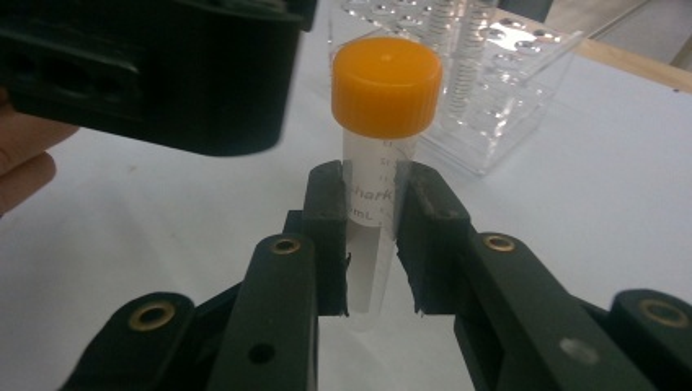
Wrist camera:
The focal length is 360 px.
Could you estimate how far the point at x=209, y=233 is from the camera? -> 20.1 centimetres
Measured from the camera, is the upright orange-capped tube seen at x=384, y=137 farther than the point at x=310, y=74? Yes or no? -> no
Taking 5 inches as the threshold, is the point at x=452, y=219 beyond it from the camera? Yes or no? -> no
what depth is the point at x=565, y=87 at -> 31.2 centimetres
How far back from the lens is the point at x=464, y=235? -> 7.5 centimetres
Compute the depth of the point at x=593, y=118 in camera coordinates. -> 28.2 centimetres
